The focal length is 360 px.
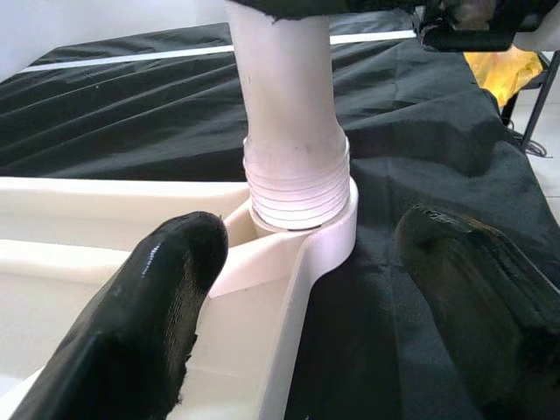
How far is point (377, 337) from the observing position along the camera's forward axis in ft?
0.601

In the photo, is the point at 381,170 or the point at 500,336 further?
the point at 381,170

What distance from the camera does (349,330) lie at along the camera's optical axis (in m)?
0.189

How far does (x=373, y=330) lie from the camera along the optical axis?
0.611 feet

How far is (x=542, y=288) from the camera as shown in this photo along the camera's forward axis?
0.200ft

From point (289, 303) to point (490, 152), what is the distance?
210mm

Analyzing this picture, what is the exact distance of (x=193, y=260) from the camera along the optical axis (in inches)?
3.06

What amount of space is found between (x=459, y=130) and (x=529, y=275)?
0.882 feet

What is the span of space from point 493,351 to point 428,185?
211 millimetres

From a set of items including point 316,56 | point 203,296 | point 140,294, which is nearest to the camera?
point 140,294

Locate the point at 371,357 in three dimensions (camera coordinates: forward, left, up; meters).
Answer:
(0.177, -0.044, -0.074)

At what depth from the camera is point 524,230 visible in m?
0.214

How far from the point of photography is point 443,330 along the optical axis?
0.080 metres

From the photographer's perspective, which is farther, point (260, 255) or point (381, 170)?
point (381, 170)

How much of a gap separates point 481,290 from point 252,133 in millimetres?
124

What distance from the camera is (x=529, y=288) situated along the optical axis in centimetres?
6.1

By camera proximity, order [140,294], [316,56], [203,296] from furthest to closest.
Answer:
[316,56] → [203,296] → [140,294]

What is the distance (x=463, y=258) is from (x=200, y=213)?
2.49 inches

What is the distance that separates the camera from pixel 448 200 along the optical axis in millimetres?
244

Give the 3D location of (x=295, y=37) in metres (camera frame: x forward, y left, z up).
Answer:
(0.128, -0.004, 0.062)

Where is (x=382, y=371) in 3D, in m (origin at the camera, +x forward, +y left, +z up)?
(0.171, -0.048, -0.078)

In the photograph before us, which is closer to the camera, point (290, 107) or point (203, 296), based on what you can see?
point (203, 296)

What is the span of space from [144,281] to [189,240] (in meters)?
0.017
